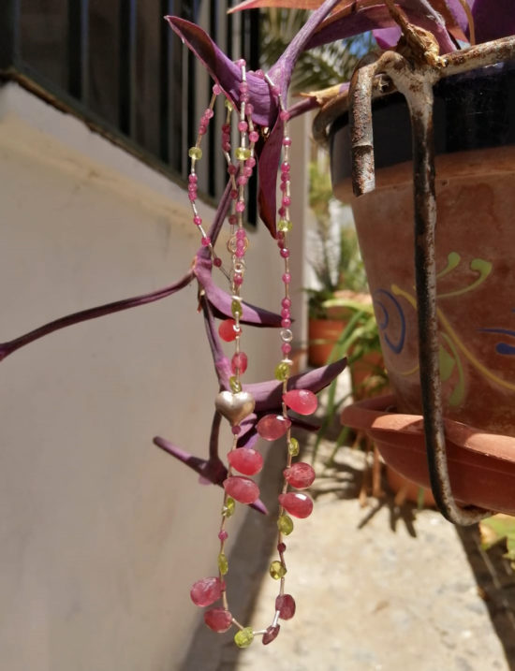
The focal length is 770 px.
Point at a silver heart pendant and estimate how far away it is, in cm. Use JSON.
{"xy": [234, 405], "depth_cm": 22.9}
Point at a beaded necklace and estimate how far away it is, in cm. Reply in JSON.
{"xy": [240, 397], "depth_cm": 23.0}
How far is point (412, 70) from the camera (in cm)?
23.2
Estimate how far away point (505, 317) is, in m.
0.26
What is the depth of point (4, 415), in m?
0.29
